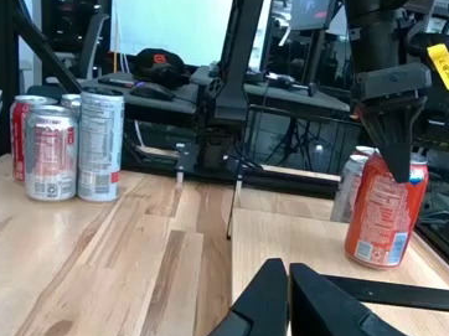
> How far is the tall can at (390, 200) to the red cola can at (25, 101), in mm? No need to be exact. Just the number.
498
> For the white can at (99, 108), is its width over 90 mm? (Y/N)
N
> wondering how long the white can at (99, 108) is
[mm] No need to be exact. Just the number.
152
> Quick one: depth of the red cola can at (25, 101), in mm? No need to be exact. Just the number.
552
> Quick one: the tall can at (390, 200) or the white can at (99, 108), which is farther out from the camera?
white can
